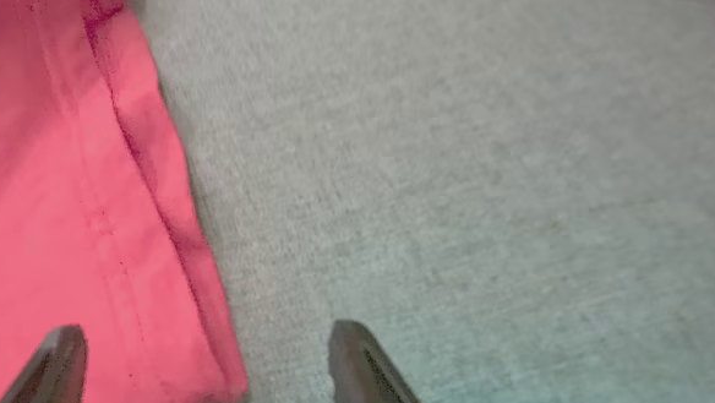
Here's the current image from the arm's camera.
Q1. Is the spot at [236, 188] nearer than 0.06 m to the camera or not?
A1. no

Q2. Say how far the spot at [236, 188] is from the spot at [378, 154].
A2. approximately 0.036 m

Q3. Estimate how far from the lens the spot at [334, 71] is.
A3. approximately 0.181 m

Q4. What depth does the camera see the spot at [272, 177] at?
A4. approximately 0.155 m

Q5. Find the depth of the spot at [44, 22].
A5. approximately 0.186 m

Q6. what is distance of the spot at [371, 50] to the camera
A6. approximately 0.186 m

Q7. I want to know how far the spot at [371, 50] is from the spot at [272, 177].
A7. approximately 0.053 m

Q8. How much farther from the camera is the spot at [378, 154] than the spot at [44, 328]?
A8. approximately 0.035 m

